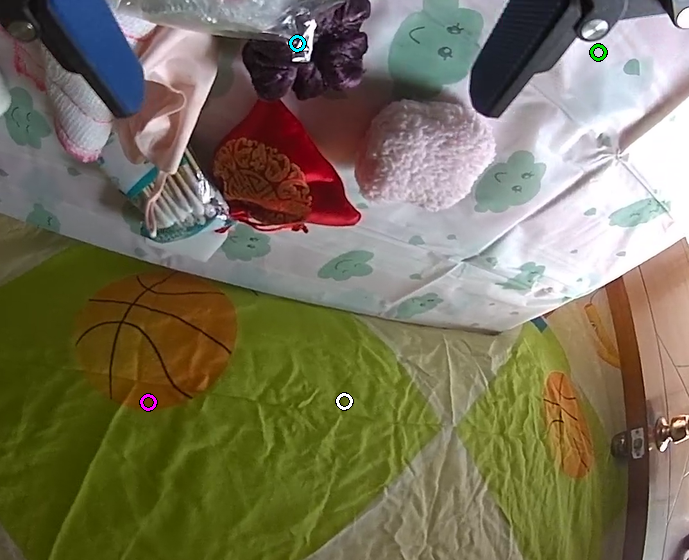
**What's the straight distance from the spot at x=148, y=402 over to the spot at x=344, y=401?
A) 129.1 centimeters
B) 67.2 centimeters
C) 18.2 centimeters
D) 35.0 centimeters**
C

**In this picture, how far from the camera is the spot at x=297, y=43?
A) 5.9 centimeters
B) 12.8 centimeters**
B

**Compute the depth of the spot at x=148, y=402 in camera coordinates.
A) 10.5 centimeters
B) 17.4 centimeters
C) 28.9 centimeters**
C

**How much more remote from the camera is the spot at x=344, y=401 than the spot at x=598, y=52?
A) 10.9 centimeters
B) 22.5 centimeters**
B

